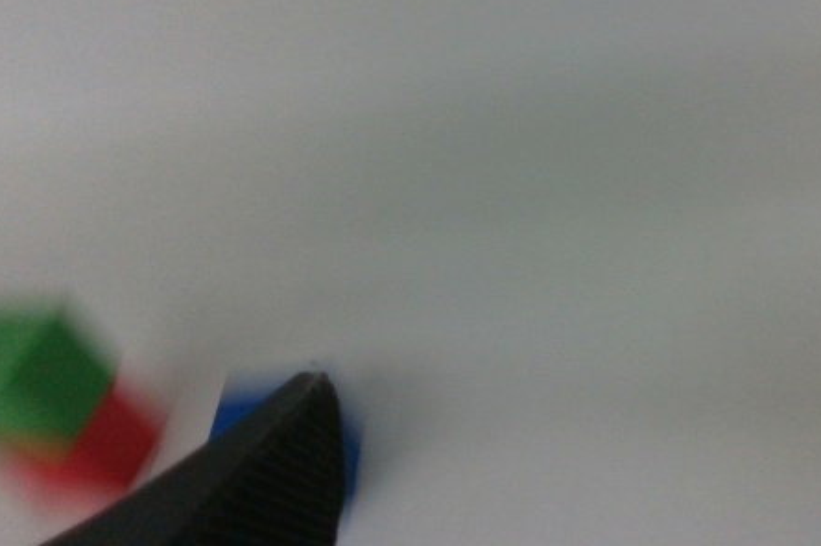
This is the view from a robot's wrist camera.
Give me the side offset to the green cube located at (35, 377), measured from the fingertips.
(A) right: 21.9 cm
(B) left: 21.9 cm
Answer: (B)
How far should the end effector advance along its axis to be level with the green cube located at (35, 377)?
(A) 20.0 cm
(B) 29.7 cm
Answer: (A)
